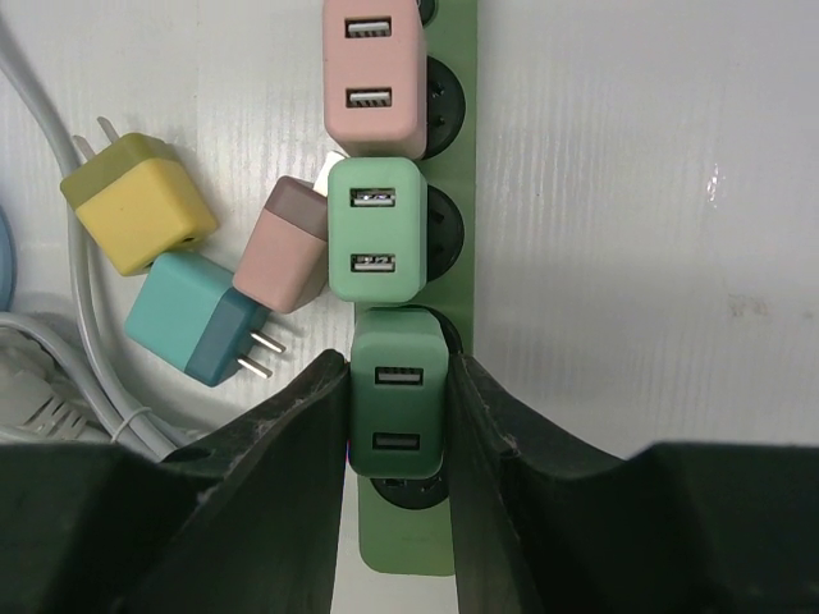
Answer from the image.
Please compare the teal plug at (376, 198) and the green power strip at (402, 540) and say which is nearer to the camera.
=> the teal plug
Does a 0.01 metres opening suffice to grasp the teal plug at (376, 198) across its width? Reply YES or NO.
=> NO
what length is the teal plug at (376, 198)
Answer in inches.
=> 1.6 inches
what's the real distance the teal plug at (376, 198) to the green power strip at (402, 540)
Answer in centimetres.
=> 13.8 centimetres
